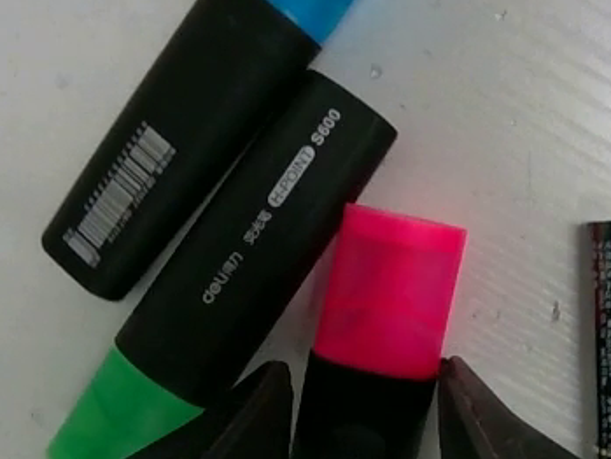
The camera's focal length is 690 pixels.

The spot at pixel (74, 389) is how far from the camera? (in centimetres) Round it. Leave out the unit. 17
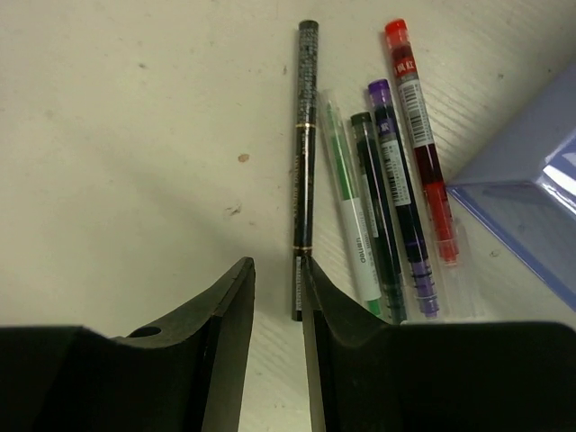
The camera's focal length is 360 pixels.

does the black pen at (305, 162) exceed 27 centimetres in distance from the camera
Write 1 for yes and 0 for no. 0
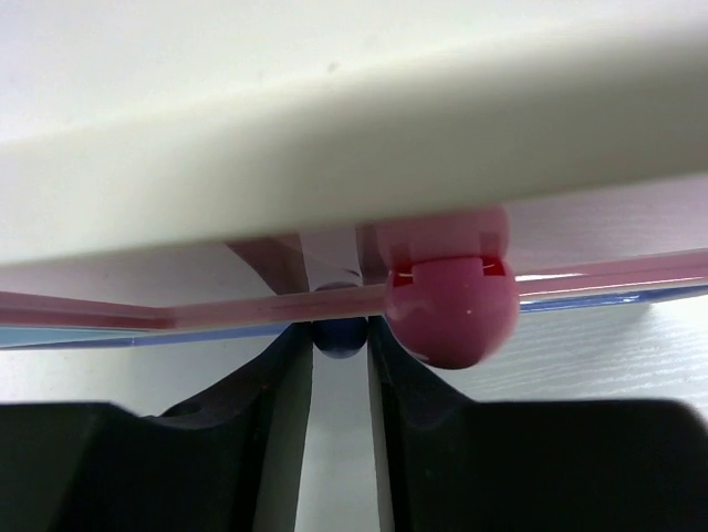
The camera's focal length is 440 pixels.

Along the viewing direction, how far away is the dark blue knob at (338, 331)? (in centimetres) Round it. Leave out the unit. 13
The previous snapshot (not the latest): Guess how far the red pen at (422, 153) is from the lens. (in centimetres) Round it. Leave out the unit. 16
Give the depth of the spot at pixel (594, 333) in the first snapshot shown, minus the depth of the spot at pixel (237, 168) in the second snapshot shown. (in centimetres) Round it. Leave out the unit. -4
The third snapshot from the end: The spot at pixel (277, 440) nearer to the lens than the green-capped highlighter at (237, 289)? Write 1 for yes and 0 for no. 1
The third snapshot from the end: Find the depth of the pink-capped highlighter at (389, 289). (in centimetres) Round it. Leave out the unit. 13
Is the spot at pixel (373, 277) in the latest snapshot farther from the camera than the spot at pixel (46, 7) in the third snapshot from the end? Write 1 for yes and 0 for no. 0
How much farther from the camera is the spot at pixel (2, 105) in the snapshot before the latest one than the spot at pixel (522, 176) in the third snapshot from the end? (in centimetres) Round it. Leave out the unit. 4
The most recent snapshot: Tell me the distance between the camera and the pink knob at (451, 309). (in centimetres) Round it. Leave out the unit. 9
